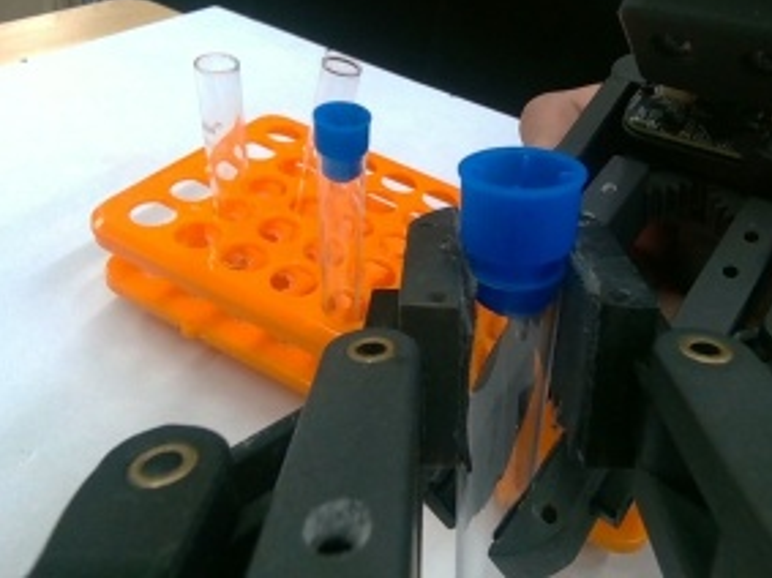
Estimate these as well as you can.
Grasp planning: width of the blue-capped tube @ (342, 118) in cm? Return JSON.
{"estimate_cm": 1.3}
How far is the blue-capped tube @ (342, 118) from where the picture was taken in cm? Return JSON.
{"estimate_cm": 16.6}
